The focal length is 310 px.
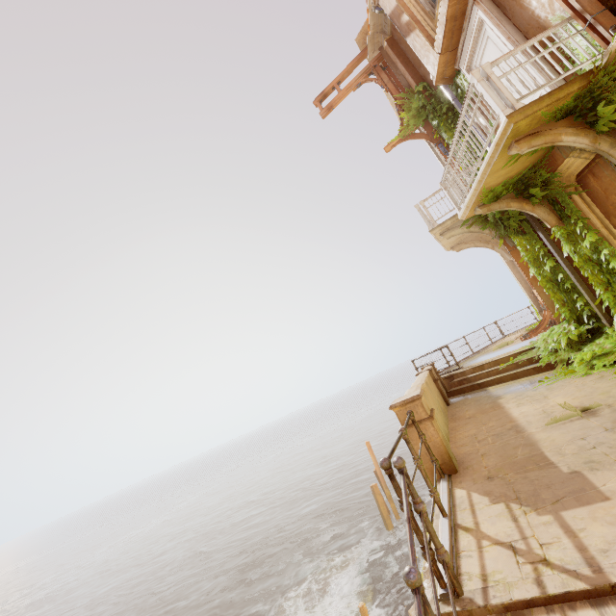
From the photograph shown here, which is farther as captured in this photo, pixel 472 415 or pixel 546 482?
pixel 472 415

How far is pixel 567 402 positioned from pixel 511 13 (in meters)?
7.75

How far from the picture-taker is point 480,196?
7207 millimetres

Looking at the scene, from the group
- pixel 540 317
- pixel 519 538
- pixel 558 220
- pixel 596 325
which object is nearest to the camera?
pixel 519 538

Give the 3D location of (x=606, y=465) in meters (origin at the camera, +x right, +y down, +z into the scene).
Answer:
(3.03, 1.59, 3.12)

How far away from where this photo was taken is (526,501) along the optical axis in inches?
123

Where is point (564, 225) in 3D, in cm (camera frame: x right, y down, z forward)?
(596, -191, 716)

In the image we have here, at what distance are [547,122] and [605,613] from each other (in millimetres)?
6580

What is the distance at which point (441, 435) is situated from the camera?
4.77 meters

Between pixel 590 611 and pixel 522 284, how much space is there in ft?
46.5

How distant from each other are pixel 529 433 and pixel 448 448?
1256mm

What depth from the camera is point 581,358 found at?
695 cm

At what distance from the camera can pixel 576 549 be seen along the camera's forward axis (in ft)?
7.56

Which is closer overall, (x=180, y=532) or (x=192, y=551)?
(x=192, y=551)

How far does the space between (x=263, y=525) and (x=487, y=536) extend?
3955cm

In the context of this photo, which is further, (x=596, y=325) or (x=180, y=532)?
(x=180, y=532)

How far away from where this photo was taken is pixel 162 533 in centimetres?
5466

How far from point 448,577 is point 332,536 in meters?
27.6

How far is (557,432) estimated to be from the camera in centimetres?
432

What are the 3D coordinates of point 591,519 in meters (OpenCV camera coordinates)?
(2.32, 1.73, 2.52)

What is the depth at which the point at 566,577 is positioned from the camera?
6.91 ft

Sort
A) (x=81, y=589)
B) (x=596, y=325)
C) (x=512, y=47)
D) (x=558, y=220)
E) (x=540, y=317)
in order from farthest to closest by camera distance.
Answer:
(x=81, y=589), (x=540, y=317), (x=596, y=325), (x=558, y=220), (x=512, y=47)

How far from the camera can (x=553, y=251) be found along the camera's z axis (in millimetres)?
7840
